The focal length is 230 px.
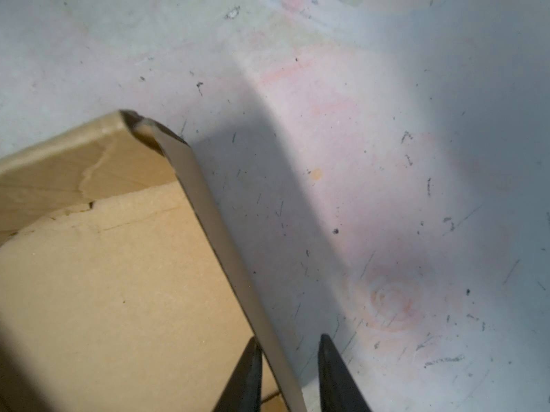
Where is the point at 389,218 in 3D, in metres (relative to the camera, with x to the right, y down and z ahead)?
(0.068, 0.007, 0.134)

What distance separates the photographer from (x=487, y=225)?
13.8 cm

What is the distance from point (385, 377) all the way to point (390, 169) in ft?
0.41

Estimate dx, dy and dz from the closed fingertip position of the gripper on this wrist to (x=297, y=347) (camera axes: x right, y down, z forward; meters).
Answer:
(0.010, 0.027, 0.046)

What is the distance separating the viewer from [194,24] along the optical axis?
0.12 m

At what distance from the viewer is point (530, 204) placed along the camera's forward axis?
138 millimetres

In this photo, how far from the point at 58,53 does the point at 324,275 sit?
170mm

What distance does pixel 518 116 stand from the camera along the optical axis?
13.3 centimetres

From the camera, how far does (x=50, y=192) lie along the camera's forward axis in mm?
95

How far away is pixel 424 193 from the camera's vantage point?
0.440 ft

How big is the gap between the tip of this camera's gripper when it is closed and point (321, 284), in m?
0.05

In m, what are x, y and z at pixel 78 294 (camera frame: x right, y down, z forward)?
(-0.104, 0.044, 0.127)

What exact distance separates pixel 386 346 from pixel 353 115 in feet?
0.44

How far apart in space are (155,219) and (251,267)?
2.21 inches

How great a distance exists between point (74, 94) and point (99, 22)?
0.111ft

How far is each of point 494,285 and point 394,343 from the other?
0.07m

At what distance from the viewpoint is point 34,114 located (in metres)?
0.12

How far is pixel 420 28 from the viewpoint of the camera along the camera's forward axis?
126 mm

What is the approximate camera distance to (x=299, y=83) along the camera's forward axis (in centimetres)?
12.5

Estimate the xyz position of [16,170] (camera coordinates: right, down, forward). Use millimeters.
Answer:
(-75, -10, 73)

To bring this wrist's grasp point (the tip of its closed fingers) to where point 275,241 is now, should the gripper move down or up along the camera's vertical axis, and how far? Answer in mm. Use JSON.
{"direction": "up", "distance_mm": 35}

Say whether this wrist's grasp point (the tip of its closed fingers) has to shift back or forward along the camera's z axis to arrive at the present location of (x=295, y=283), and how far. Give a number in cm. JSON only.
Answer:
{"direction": "forward", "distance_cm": 4.2}
